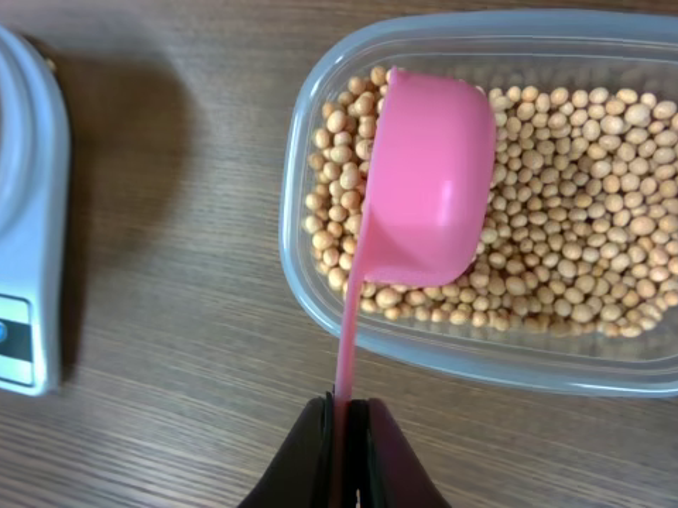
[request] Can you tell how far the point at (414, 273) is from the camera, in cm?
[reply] approximately 13.9 cm
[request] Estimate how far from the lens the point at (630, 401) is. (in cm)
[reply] approximately 20.3 cm
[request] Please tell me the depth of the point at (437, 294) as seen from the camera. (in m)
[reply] approximately 0.177 m
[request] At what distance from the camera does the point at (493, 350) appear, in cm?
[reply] approximately 16.0 cm
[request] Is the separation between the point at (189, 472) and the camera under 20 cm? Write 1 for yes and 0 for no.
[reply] 0
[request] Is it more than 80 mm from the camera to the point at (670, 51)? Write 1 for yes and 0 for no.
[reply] 1
